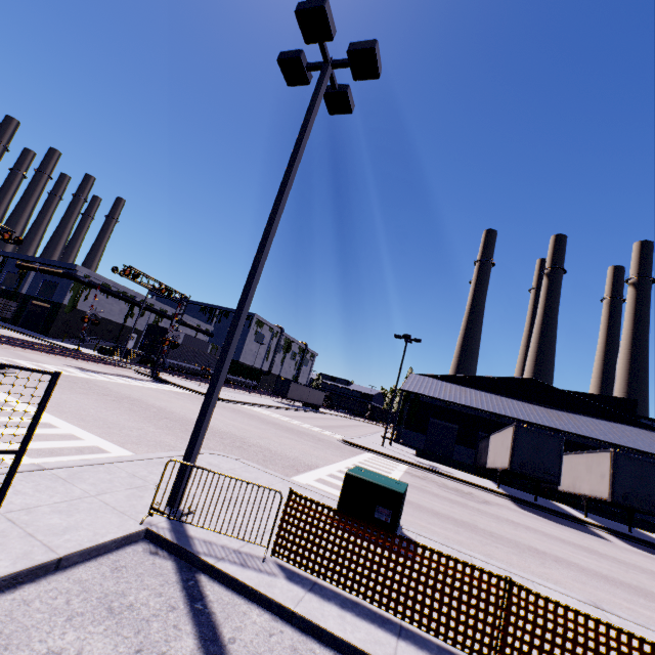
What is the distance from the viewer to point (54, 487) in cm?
529

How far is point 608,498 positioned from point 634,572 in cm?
772

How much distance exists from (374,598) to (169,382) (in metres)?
30.7

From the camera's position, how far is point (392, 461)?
22.7 meters

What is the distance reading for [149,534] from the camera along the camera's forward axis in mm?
4879

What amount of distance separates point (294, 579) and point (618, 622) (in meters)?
6.77

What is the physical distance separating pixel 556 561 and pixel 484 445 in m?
21.1

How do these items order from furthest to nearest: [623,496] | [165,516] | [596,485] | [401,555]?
[596,485] > [623,496] > [165,516] > [401,555]

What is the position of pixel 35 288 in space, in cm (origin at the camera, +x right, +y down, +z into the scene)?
(-4397, -593, 4928)

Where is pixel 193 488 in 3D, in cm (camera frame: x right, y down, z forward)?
(-282, 340, 692)

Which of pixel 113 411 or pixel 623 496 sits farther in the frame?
pixel 623 496

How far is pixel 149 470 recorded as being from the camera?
7.23 meters

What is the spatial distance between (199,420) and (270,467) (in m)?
6.55

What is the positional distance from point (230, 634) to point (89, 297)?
190ft

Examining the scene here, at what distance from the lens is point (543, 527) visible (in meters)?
15.0

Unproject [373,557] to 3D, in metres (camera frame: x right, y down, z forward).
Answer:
(0.66, 3.31, 4.71)

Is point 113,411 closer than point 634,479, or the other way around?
point 113,411

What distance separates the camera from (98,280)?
164 ft

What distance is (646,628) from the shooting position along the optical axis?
6496mm

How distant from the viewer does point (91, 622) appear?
322 centimetres

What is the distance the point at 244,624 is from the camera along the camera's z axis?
3.76m

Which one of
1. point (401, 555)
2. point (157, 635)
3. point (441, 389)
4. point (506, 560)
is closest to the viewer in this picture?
point (157, 635)

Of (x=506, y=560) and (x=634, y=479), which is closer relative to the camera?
(x=506, y=560)
